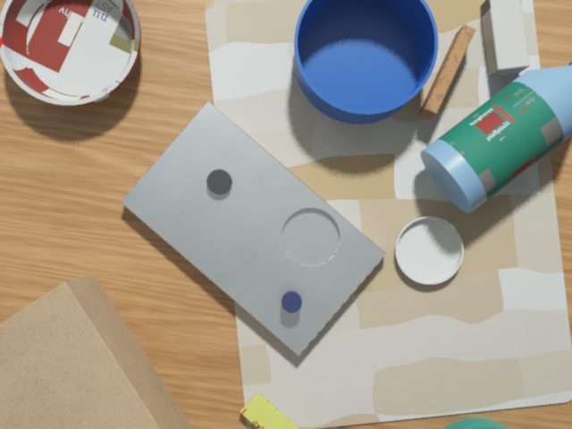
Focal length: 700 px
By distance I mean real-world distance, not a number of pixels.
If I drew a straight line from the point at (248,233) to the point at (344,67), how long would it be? 158 millimeters
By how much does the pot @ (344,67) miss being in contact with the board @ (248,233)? 54 millimeters
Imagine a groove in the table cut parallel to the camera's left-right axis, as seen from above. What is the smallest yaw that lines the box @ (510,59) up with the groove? 83°
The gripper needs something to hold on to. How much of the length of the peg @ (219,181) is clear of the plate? 6 millimeters
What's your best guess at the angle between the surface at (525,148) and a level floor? 28°
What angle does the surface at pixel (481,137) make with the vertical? 65°
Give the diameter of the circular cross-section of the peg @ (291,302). 16 millimeters
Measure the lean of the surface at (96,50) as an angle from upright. 90°
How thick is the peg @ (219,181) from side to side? 20 millimeters
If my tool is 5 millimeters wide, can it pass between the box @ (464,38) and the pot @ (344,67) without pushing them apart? yes
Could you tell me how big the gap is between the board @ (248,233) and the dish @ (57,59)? 58 millimeters
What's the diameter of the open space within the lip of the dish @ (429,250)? 52 millimeters
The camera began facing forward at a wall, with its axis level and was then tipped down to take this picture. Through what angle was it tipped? 89°
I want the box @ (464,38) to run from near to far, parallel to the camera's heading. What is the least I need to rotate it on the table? 20°
